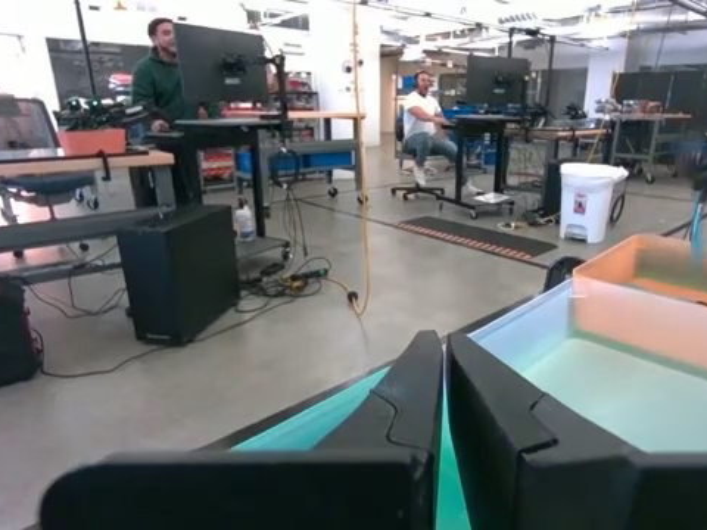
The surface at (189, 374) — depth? 209.4 cm.
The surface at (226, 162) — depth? 466.7 cm.
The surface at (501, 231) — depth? 401.5 cm.
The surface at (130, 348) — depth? 234.0 cm.
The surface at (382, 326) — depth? 245.5 cm.
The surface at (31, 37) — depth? 396.1 cm.
